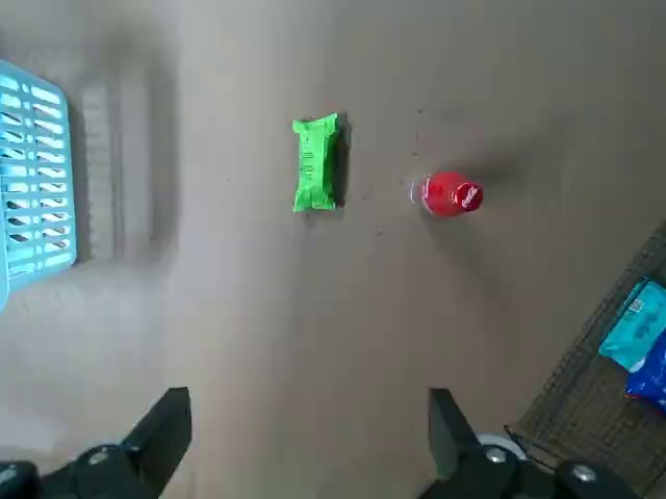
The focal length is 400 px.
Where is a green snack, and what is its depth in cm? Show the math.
Pixel: (317, 134)
Edges: (315, 121), (316, 209)
Size in the image = √((316 - 315)² + (209 - 121)²) = 88 px
Real size ≈ 11.4 cm
Depth = focal length · real size / size in the image = 400 · 11.4 / 88 = 51.8 cm
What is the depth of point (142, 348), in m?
0.600
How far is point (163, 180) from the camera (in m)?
0.558
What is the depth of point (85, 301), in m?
0.591
